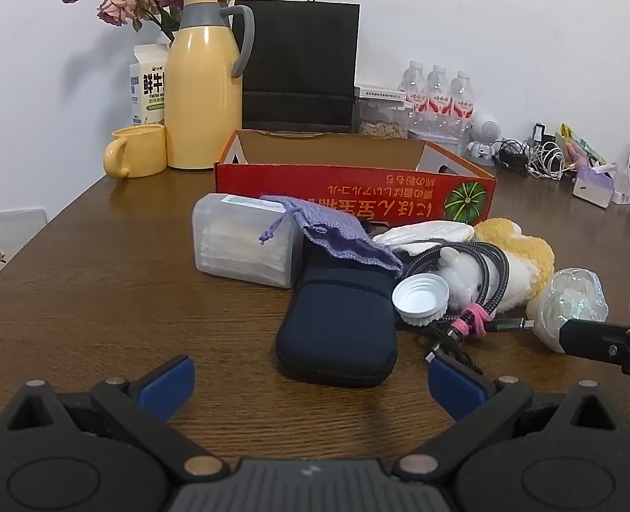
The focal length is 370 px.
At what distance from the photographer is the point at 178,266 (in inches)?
12.59

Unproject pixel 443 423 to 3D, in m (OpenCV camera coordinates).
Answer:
(0.075, 0.096, 0.189)

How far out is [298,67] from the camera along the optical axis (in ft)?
2.214

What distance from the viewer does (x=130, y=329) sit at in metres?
0.241

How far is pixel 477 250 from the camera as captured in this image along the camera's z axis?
27.6 centimetres

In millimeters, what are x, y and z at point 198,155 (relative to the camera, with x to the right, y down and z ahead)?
(-196, -171, 587)

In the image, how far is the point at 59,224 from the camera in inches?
15.46

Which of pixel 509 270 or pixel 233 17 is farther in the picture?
pixel 233 17

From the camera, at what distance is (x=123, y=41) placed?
68.0 cm

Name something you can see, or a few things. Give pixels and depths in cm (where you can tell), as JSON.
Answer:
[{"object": "round dark wooden table", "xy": [83, 293], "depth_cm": 27.2}, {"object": "clear plastic case", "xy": [241, 249]}, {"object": "red cardboard box", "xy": [354, 185], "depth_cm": 38.8}]

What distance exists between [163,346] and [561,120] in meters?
1.151

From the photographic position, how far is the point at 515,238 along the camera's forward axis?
0.951ft

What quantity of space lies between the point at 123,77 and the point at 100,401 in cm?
89.5

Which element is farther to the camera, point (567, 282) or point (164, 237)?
point (164, 237)

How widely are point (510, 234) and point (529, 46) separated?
32.79 inches

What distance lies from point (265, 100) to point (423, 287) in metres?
0.582

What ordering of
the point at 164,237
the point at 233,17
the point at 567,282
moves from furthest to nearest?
the point at 233,17 → the point at 164,237 → the point at 567,282

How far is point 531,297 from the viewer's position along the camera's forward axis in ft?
0.861
